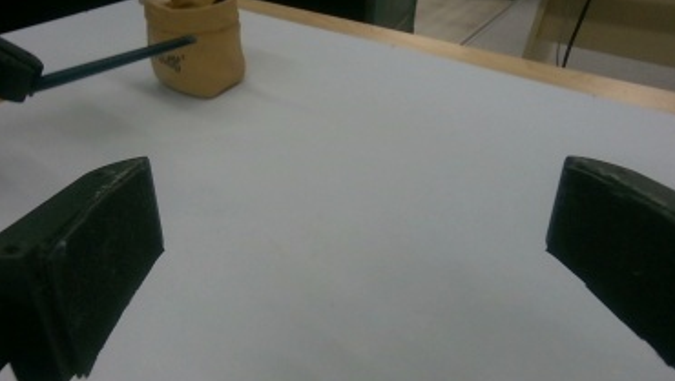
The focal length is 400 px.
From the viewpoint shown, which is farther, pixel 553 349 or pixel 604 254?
pixel 553 349

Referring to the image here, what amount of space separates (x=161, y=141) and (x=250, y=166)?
7.9cm

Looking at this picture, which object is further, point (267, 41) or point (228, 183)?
point (267, 41)

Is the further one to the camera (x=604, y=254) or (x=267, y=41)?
(x=267, y=41)

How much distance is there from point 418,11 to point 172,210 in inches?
110.82

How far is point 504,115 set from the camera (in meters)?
0.33

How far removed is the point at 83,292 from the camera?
6.3 centimetres

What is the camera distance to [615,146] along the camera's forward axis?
0.974ft

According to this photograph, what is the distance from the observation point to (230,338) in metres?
0.18

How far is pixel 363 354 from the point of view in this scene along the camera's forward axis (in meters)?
0.18

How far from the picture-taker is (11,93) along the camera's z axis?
0.712ft

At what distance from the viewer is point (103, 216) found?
69 millimetres

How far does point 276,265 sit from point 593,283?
15.6cm

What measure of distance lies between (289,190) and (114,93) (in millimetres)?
213

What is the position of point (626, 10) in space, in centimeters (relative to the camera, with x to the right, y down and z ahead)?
(88.3, -55.3, 121.5)

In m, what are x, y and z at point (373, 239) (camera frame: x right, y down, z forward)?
(0.020, 0.028, 0.226)

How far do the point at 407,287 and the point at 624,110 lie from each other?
0.27 metres

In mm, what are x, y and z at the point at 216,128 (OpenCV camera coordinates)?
(-96, -49, 310)

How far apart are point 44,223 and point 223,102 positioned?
0.968 ft

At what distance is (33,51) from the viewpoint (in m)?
0.42

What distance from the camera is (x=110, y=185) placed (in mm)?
73

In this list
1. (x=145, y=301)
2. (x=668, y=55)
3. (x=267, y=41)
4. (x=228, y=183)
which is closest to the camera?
(x=145, y=301)

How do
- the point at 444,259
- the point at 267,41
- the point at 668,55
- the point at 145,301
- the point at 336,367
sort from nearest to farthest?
1. the point at 336,367
2. the point at 145,301
3. the point at 444,259
4. the point at 267,41
5. the point at 668,55
